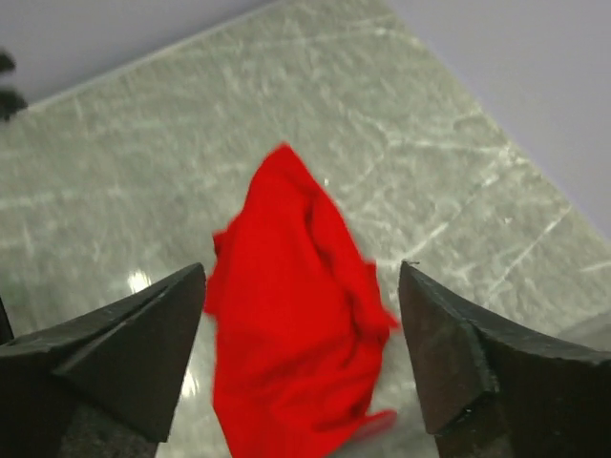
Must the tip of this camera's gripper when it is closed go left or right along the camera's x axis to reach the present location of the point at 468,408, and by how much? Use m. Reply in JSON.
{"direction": "right", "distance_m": 0.040}

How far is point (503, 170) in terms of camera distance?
21.11 inches

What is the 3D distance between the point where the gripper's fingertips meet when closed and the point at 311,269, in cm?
24.8

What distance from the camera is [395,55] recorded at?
605 millimetres

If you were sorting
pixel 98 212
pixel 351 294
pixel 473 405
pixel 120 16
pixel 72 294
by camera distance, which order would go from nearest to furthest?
pixel 473 405 → pixel 351 294 → pixel 72 294 → pixel 98 212 → pixel 120 16

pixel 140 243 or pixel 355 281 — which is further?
pixel 140 243

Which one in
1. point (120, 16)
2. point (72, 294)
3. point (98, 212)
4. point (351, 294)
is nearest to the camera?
point (351, 294)

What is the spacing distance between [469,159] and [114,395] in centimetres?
54.8

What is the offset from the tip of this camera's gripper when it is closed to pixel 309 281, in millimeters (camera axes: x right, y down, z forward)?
(2, 38, 246)

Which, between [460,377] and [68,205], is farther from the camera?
[68,205]

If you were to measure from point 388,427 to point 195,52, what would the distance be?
598mm

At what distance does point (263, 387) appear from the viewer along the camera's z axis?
407 mm

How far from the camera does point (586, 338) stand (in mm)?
457

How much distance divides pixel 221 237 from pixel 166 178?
0.128 metres

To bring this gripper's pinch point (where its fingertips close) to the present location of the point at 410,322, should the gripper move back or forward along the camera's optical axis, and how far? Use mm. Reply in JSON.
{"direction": "back", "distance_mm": 18}

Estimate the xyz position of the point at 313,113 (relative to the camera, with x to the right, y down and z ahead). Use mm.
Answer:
(1, -171, 562)

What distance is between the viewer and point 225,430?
0.404 metres

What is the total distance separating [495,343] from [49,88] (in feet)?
2.375

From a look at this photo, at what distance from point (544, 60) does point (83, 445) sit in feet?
1.855

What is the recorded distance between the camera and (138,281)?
46.9 centimetres

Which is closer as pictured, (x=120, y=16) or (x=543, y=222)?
(x=543, y=222)

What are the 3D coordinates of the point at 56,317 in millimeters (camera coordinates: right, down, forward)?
(-311, 110, 452)

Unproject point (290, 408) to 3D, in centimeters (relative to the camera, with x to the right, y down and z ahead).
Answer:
(-2.2, 18.0, 37.0)

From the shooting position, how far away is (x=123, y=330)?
88mm

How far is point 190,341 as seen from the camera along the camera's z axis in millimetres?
134

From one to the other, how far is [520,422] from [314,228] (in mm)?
356

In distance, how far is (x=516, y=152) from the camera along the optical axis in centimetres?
54.7
